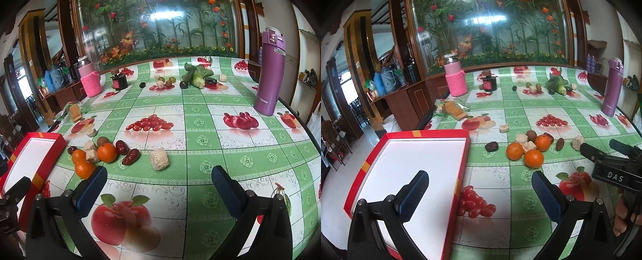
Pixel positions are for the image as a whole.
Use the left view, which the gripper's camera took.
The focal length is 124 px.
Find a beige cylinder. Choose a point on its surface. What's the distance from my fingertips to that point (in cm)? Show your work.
Where the fingertips would meet: pixel (160, 165), depth: about 12.9 cm
Beige cylinder: pixel (159, 159), depth: about 15.4 cm
Ahead = object depth - fingertip depth = 15.4 - 12.9 = 2.5 cm
Right of the fingertips: about -0.1 cm
Down from the fingertips: about -0.2 cm
Distance = sqrt(ahead^2 + right^2 + down^2) = sqrt(2.5^2 + (-0.1)^2 + (-0.2)^2) = 2.5 cm
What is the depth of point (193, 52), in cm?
105.5
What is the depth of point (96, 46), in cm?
103.0
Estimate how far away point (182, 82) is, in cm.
36.3
